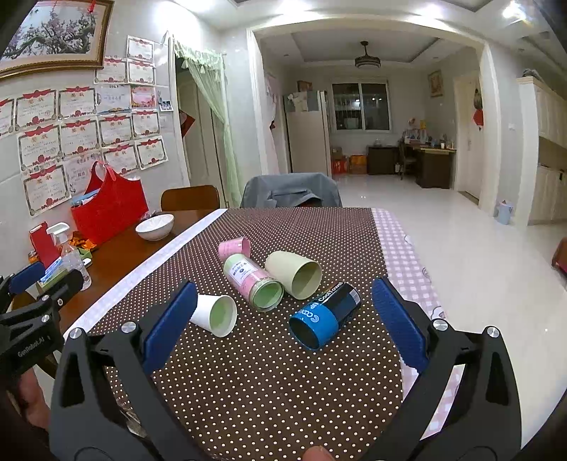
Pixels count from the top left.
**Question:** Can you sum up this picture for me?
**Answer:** Several cup-like containers lie on their sides on a dotted cloth over a table in a bright home, with black gripper parts in the foreground.

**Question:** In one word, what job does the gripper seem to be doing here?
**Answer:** Tidying

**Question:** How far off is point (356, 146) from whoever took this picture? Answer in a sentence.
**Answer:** Point (356, 146) sits 4.60 m from the camera.

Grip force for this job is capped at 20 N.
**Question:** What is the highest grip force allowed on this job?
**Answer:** The highest grip force allowed is 20 N.

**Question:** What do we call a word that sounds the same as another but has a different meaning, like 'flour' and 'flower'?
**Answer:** It is called a homophone.

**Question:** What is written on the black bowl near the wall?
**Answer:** The bowl near the wall is white, not black, and no writing can be made out on it.

